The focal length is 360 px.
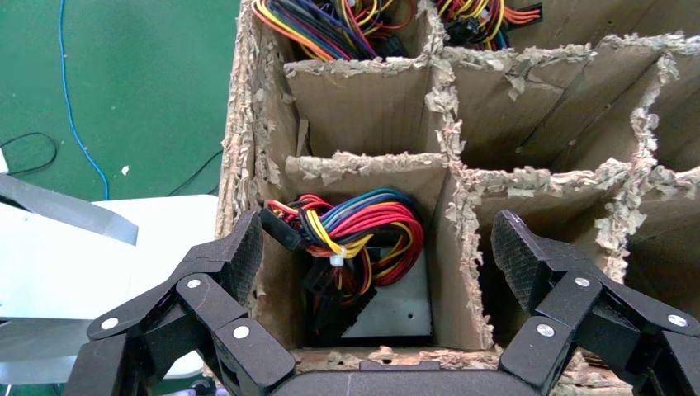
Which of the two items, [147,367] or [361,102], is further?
[361,102]

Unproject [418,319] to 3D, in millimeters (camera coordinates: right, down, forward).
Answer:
(49, 87, 267)

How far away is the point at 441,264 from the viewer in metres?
0.221

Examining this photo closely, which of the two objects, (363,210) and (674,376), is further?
(363,210)

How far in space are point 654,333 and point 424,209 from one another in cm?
14.9

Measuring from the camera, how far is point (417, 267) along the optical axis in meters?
0.277

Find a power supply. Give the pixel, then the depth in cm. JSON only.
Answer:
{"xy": [388, 309], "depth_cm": 27.0}

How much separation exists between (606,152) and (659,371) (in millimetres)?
171

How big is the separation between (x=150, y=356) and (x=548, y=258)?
0.113m

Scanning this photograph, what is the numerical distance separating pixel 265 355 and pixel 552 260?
86mm

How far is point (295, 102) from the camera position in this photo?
0.226 meters

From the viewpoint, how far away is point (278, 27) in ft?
0.633

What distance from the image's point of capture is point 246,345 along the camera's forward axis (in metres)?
0.076

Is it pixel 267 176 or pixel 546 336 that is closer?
pixel 546 336

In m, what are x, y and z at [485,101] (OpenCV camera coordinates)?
(0.087, -0.066, 0.234)

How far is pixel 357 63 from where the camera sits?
0.201 metres

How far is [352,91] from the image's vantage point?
0.717 ft

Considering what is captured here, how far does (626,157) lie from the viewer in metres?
0.189
